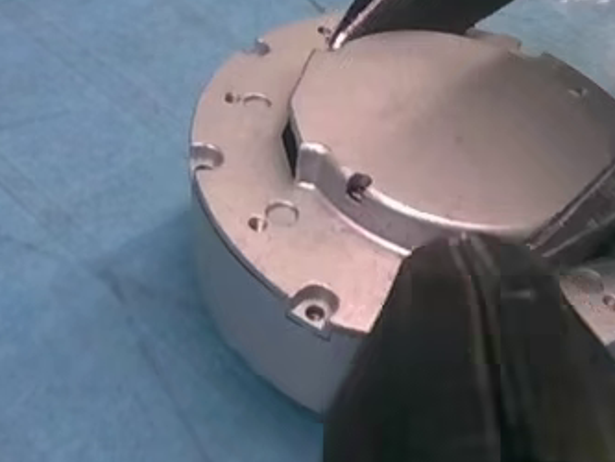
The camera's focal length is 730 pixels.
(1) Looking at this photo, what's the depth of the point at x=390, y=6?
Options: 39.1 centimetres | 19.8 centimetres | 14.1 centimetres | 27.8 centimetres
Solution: 14.1 centimetres
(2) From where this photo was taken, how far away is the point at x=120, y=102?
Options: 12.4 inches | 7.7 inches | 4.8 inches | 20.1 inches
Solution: 7.7 inches
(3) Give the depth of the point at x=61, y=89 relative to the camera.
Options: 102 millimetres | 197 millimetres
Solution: 197 millimetres
